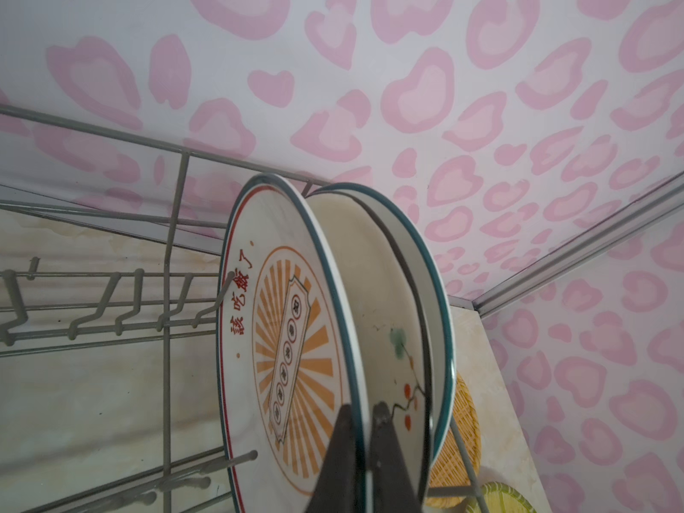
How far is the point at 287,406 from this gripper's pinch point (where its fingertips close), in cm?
8.1

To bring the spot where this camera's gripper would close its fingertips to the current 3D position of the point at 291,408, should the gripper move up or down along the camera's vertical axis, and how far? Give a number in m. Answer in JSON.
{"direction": "down", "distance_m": 0.026}

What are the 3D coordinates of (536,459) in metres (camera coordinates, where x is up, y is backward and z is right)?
(-0.332, -0.477, 0.340)

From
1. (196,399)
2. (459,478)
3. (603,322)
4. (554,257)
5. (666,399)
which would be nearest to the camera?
(196,399)

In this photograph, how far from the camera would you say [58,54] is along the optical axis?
223 millimetres

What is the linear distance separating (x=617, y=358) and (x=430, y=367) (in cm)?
51.1

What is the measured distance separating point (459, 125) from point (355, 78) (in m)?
0.12

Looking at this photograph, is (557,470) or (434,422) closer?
(434,422)

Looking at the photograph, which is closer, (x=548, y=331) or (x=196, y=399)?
(x=196, y=399)

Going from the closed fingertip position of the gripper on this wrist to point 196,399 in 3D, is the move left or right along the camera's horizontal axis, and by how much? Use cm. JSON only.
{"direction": "left", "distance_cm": 13.2}

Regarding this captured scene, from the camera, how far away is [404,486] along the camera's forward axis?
0.06 meters

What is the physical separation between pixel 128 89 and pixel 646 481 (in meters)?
0.73

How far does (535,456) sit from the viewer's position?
1.574 ft

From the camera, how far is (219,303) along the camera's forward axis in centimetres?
22.6

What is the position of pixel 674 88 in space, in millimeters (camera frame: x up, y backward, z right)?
(165, -279, 349)

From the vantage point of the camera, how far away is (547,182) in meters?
0.37

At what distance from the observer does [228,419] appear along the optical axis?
0.22m

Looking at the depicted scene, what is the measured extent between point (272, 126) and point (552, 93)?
0.915ft

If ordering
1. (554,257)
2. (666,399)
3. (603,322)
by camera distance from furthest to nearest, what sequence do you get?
(554,257) → (603,322) → (666,399)

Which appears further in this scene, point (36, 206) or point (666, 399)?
point (666, 399)

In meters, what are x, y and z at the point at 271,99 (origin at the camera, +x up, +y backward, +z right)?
(0.130, -0.259, -0.062)

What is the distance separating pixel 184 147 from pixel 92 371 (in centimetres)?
19.3

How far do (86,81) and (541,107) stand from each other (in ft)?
1.34

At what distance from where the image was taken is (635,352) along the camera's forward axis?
39.7 cm

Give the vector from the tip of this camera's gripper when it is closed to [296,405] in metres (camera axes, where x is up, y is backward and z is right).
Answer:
(-0.023, -0.059, -0.029)

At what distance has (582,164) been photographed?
347 millimetres

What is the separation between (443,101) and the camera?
0.27m
